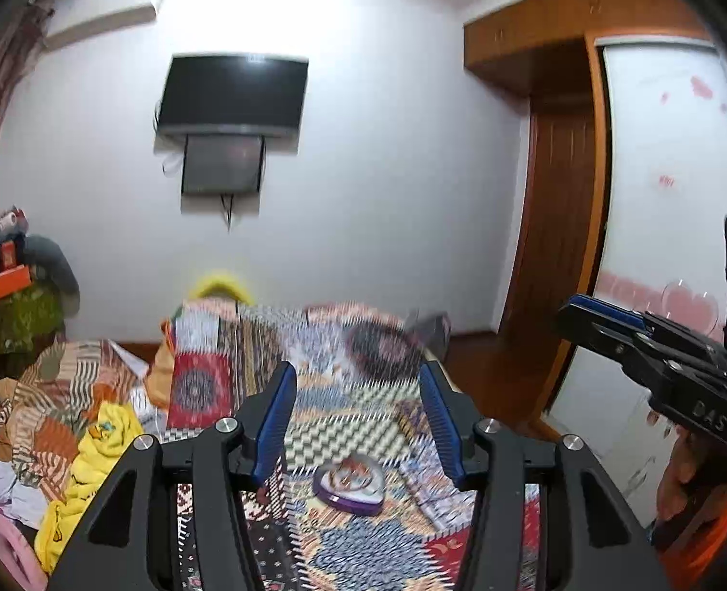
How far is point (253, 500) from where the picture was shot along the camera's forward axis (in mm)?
309

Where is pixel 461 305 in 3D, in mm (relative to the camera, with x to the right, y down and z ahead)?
(745, 73, 2156)

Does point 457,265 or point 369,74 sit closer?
point 369,74

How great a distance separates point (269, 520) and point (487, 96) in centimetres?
243.4

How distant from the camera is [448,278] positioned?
2.012m

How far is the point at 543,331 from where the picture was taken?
184.0cm

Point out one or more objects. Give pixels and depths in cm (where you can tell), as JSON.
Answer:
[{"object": "wall television", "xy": [233, 98], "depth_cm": 108.2}, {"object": "patchwork bed", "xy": [358, 561]}]

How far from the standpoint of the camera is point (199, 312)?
73.8 cm

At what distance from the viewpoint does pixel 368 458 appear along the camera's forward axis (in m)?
0.386

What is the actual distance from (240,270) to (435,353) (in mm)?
1199

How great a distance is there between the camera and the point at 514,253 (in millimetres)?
2103

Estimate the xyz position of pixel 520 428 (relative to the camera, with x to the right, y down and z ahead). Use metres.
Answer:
(0.847, 0.716, 1.312)

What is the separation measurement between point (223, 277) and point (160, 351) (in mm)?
786

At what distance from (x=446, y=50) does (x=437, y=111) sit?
0.525 m

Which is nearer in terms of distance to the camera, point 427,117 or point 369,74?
point 369,74

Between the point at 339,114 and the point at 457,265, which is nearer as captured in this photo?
the point at 339,114

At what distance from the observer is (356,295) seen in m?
1.772

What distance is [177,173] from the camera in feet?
3.790
